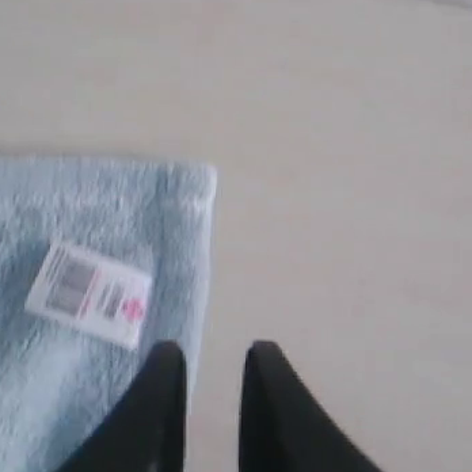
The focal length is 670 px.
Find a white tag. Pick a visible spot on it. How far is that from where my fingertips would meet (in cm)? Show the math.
Where the fingertips would meet: at (218, 390), depth ≈ 12.0 cm
White tag: at (83, 289), depth ≈ 26.5 cm
Ahead = object depth - fingertip depth = 26.5 - 12.0 = 14.5 cm
Right of the fingertips ≈ -5.4 cm
Down from the fingertips ≈ -0.2 cm
Straight-line distance = sqrt(ahead^2 + right^2 + down^2) = sqrt(14.5^2 + (-5.4)^2 + (-0.2)^2) = 15.5 cm
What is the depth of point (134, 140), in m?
0.287
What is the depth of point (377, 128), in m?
0.313
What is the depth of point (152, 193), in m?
0.283
